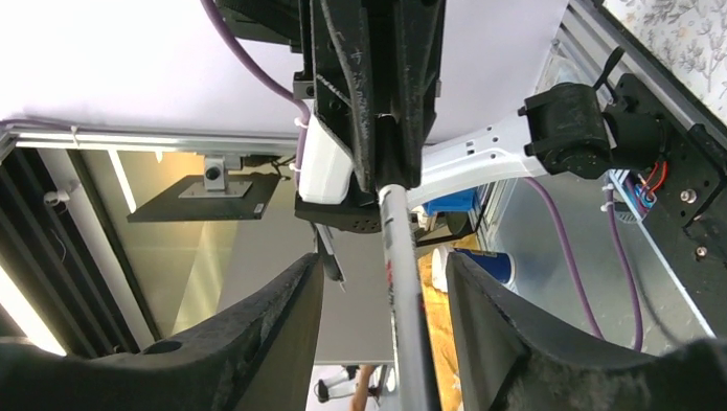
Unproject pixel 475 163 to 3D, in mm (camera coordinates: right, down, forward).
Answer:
(122, -45, 484)

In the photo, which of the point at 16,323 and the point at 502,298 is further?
the point at 16,323

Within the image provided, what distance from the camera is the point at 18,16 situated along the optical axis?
679 mm

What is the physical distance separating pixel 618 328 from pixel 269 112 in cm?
63.7

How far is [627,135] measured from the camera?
1.473 feet

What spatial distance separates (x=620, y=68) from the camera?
541 mm

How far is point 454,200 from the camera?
111.6cm

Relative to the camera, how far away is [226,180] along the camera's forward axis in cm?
85.6

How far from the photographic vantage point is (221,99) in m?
0.79

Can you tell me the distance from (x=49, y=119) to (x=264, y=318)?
35.86 inches

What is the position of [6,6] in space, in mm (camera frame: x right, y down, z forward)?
(-514, -287, 671)

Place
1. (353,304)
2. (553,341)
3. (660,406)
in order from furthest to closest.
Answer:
(353,304) > (553,341) > (660,406)

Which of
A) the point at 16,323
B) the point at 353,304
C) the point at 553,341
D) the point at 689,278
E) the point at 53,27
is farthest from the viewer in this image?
the point at 16,323

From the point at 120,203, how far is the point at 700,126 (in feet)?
10.84

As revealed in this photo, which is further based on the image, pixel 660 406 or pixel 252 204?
pixel 252 204

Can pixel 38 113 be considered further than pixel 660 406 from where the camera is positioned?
Yes

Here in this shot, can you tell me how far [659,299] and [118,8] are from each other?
0.81m

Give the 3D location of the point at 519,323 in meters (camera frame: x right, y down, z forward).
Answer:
(0.028, 0.022, 0.081)

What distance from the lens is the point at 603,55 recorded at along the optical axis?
0.58 meters

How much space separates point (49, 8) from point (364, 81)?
2.342ft

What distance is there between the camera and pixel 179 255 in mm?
3422

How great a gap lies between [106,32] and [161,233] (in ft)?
9.20

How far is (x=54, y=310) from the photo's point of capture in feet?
9.34
